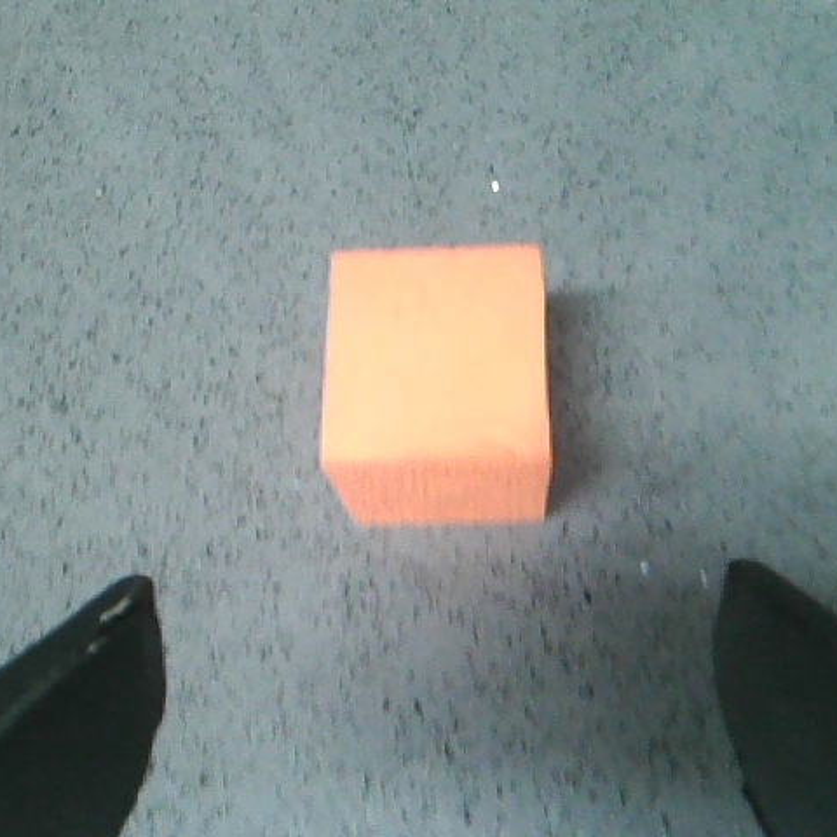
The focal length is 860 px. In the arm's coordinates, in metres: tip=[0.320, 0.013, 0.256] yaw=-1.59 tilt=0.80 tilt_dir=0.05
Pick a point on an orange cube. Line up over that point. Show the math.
Orange cube: pixel (435, 410)
Spot straight below the gripper: (496, 724)
Gap right in the image ≈ -0.010 m
Gap up in the image ≈ 0.072 m
Image right, in the arm's axes = (cos(yaw), sin(yaw)) = (cos(-1.59), sin(-1.59)) = (-0.019, -1.000)
Image up, in the arm's axes = (-sin(yaw), cos(yaw)) = (1.000, -0.019)
Move = gap right * image right + gap up * image up = -0.010 * (-0.019, -1.000) + 0.072 * (1.000, -0.019) = (0.072, 0.009) m
New position = tip + move = (0.320, 0.013) + (0.072, 0.009) = (0.392, 0.022) m
Length of the move = sqrt(0.072^2 + 0.009^2) = 0.073 m
Lined up before moving (within 0.02 m)? 0.073 >= 0.02, so no
